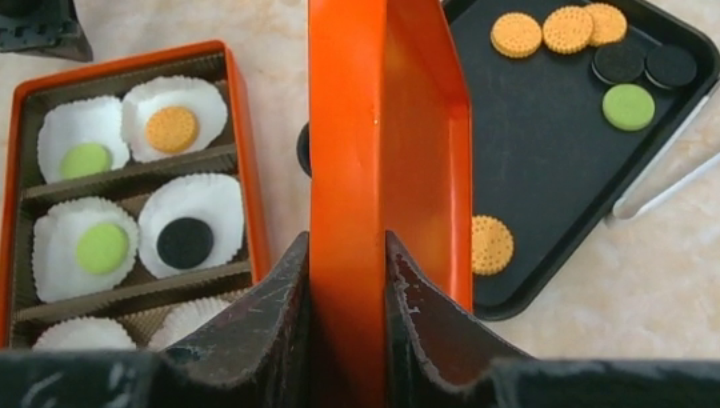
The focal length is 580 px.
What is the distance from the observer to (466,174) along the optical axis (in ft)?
1.050

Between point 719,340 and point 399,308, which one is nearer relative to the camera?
point 399,308

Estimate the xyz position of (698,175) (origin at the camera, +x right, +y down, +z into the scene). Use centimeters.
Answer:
(27.8, -2.4, 46.8)

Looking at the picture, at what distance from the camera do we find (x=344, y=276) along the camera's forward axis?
11.0cm

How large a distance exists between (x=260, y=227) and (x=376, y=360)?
14.44 inches

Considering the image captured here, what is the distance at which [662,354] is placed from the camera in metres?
0.437

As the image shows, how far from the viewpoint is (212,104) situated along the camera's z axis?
0.549 m

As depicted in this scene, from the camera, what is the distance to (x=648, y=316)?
44.8 centimetres

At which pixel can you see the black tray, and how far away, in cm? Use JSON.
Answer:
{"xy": [547, 175], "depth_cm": 49.9}

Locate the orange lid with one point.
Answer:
(388, 80)

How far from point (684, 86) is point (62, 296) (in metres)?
0.569

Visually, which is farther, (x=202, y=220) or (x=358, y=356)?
(x=202, y=220)

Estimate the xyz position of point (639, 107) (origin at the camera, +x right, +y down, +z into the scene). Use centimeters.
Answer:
(24.9, -8.6, 50.5)

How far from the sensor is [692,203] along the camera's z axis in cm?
47.9

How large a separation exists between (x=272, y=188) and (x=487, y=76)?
0.228 meters

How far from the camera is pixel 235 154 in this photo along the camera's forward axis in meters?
0.487

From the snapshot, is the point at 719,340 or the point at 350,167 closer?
the point at 350,167

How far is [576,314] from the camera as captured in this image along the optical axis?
1.490ft

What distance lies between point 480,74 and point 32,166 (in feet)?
1.365
